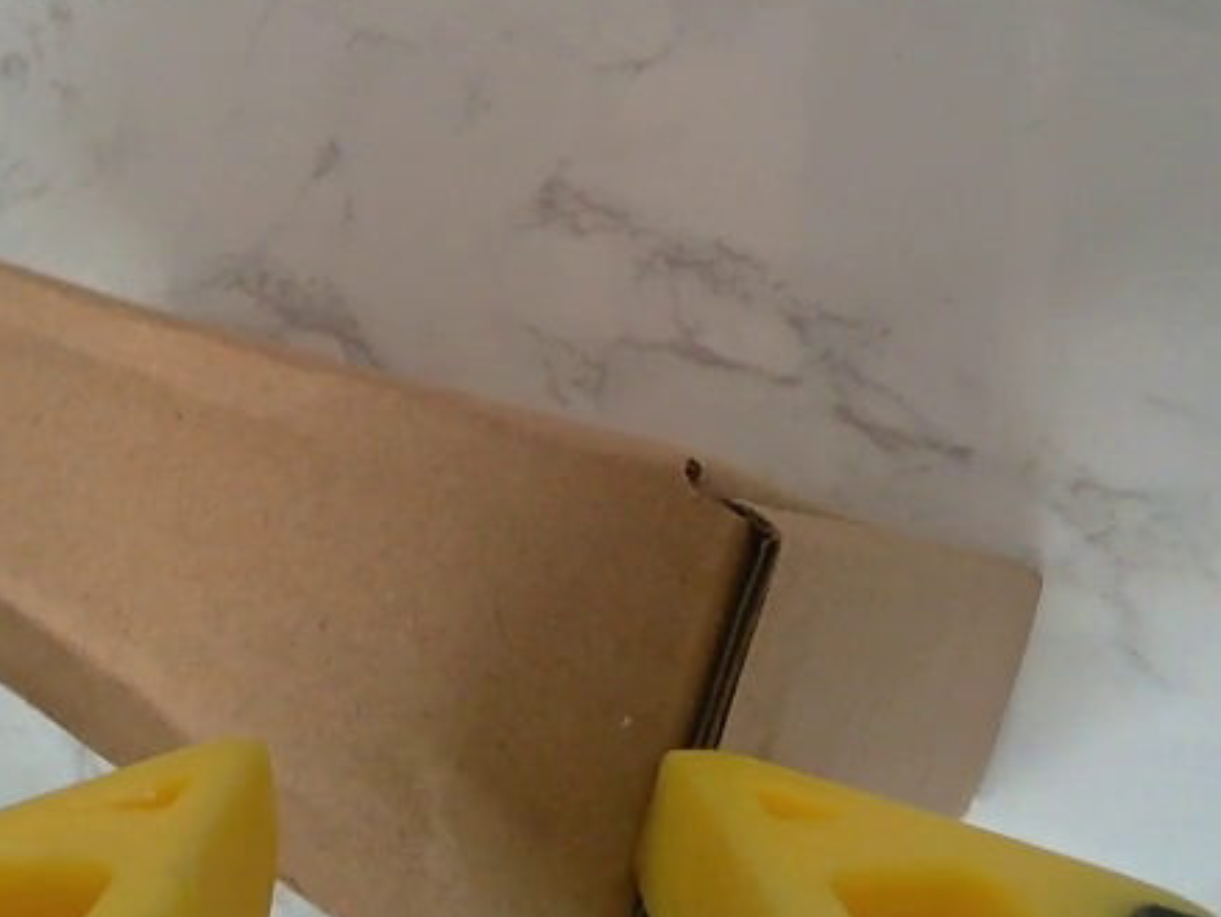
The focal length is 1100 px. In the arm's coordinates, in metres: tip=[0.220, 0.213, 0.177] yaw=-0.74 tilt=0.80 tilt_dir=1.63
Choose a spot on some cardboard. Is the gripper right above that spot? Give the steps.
Cardboard: at (472, 609)
Going straight down, the gripper lands at: (534, 774)
Offset right in the image ~ -0.008 m
Offset up in the image ~ 0.015 m
Image right, in the arm's axes = (cos(yaw), sin(yaw)) = (cos(-0.74), sin(-0.74)) = (0.738, -0.674)
Image up, in the arm's axes = (-sin(yaw), cos(yaw)) = (0.674, 0.738)
Move = offset right * image right + offset up * image up = -0.008 * (0.738, -0.674) + 0.015 * (0.674, 0.738) = (0.004, 0.016) m
Target = tip + move = (0.220, 0.213) + (0.004, 0.016) = (0.224, 0.229) m
Distance to move = sqrt(0.004**2 + 0.016**2) = 0.016 m
Lined up (within 0.02 m)? 0.016 < 0.02, so yes
